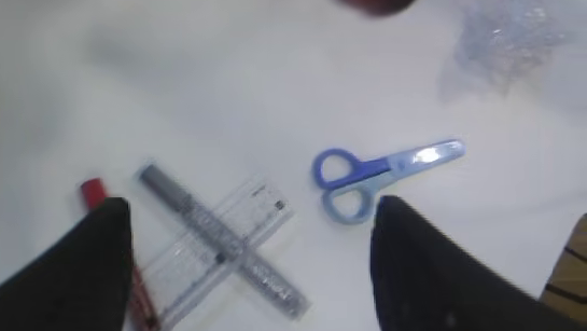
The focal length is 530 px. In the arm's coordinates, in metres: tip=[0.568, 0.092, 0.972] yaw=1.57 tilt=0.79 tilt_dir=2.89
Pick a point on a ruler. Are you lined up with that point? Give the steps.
Ruler: pixel (183, 275)
Where the gripper would land if lowered straight down: (160, 280)
Error right in the picture: about 0.014 m
Error up in the picture: about 0.003 m
Picture right, in the arm's axes = (cos(yaw), sin(yaw)) = (cos(1.57), sin(1.57)) = (0.001, 1.000)
Picture up, in the arm's axes = (-sin(yaw), cos(yaw)) = (-1.000, 0.001)
Move = error right * picture right + error up * picture up = 0.014 * (0.001, 1.000) + 0.003 * (-1.000, 0.001) = (-0.003, 0.014) m
Goal = tip + move = (0.568, 0.092) + (-0.003, 0.014) = (0.565, 0.106) m
Length of the move = sqrt((-0.003)^2 + 0.014^2) = 0.014 m
Lined up (within 0.02 m)? 0.014 < 0.02, so yes
